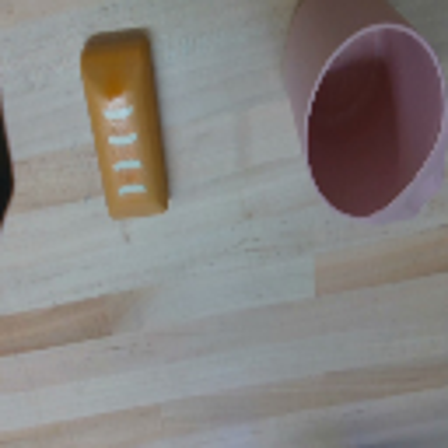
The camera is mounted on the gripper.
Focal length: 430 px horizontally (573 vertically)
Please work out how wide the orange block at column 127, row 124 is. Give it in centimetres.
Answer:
4.6 centimeters
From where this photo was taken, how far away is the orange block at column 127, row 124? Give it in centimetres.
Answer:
30.2 centimeters
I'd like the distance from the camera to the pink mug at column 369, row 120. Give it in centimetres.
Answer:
31.3 centimeters
